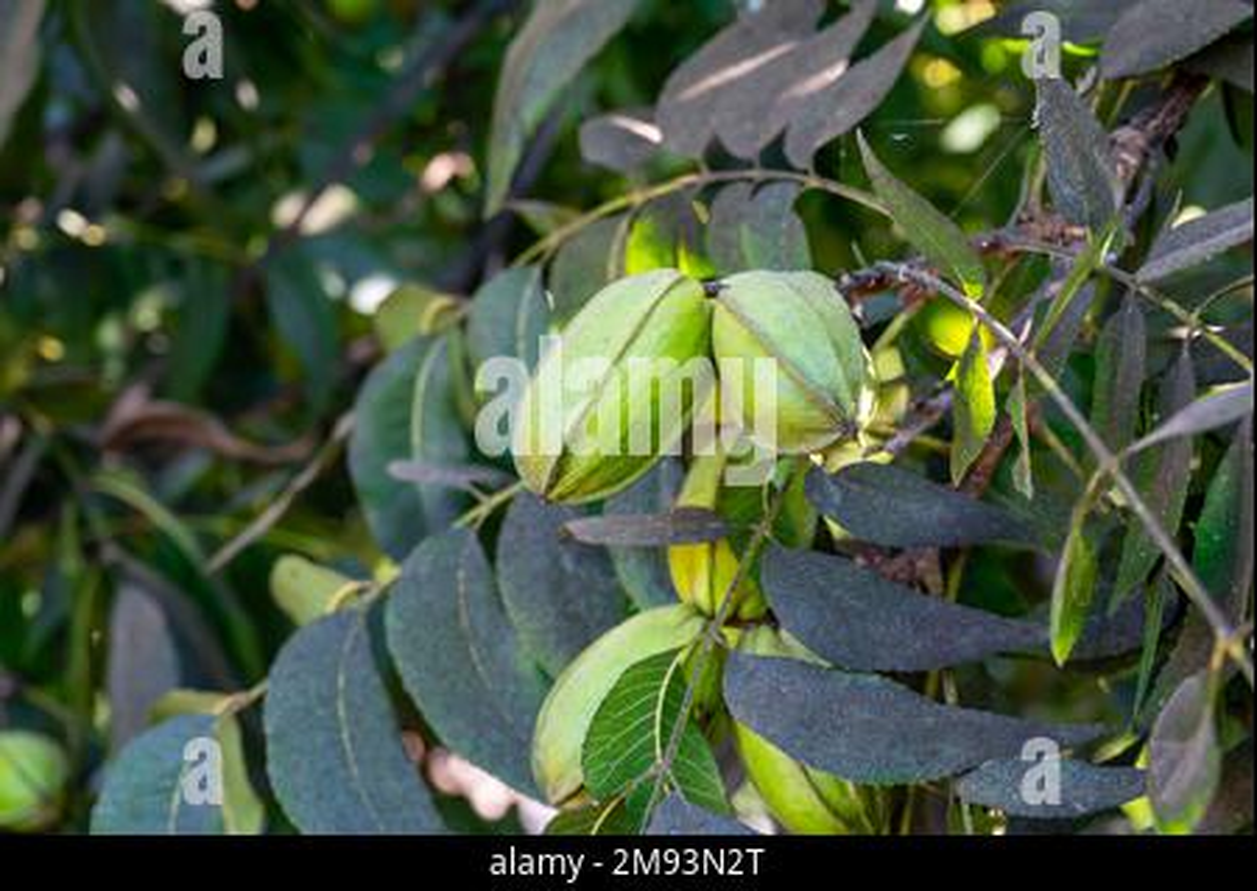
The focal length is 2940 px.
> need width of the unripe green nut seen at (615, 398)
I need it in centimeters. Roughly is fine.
3 centimeters
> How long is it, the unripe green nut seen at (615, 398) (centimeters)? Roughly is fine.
5 centimeters
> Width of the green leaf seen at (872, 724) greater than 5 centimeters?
no
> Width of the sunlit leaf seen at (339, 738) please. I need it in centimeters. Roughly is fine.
3 centimeters
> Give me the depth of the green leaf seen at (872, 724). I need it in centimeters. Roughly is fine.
56 centimeters
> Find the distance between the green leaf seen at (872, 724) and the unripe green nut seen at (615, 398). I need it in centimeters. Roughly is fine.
8 centimeters
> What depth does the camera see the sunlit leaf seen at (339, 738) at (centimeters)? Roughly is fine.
66 centimeters
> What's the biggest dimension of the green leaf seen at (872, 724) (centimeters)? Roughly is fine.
7 centimeters
